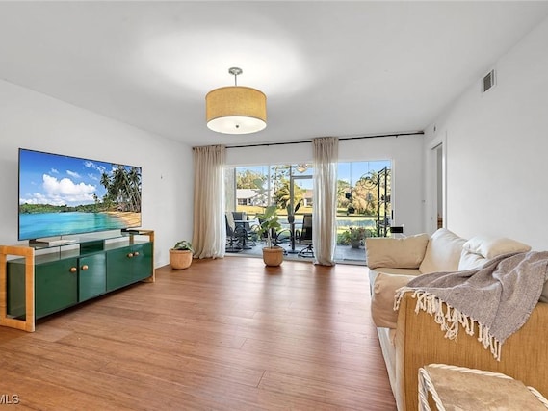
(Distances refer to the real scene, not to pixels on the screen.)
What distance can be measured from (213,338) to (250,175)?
4.09 meters

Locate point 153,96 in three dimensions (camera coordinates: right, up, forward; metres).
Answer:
(-1.39, 1.26, 3.00)

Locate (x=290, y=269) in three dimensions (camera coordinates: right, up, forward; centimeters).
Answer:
(28, -113, 474)

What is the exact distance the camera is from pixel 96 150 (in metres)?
3.54

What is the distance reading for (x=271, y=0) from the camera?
1606mm

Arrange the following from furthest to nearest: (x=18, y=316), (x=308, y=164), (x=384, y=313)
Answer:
(x=308, y=164), (x=18, y=316), (x=384, y=313)

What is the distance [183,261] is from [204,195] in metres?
1.56

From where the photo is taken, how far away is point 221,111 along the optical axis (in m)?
2.21

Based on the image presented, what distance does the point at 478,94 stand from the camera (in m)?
2.74

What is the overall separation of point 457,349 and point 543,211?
4.48 ft

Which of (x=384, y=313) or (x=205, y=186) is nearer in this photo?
(x=384, y=313)

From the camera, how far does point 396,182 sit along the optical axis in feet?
16.0

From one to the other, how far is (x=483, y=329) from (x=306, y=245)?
470cm

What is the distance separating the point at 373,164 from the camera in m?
5.17

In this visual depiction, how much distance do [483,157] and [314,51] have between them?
6.24 feet

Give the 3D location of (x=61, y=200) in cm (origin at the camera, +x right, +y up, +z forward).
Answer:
(-236, 5, 283)

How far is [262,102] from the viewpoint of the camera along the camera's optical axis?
7.69 feet

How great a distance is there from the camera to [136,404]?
150 cm

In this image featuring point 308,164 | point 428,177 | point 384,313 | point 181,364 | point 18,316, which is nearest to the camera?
point 384,313

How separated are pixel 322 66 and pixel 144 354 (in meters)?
2.81

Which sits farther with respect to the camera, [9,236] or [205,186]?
[205,186]

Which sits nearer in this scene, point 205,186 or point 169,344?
point 169,344

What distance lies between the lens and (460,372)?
3.61 ft
